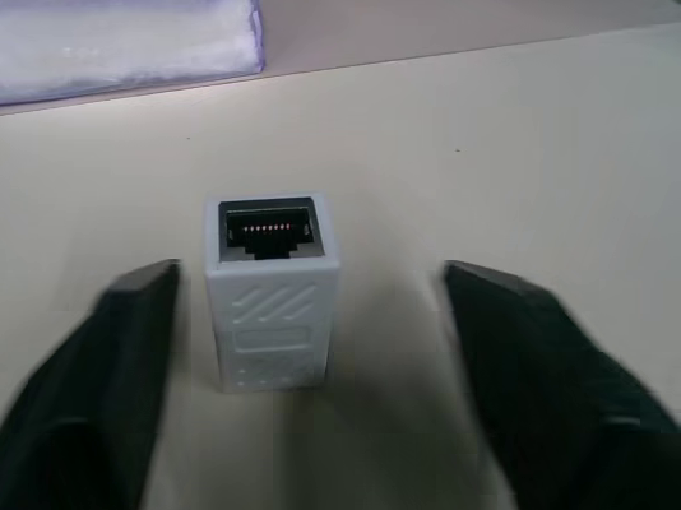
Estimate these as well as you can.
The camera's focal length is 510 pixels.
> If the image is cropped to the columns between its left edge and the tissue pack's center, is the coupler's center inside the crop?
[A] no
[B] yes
[A] no
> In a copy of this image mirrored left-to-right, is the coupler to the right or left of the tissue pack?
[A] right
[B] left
[B] left
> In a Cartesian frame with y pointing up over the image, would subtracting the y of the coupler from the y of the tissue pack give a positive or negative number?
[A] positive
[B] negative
[A] positive
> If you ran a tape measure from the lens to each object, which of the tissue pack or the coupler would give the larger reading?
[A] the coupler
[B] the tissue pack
[B] the tissue pack
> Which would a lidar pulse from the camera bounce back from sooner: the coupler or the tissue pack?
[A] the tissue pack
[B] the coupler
[B] the coupler
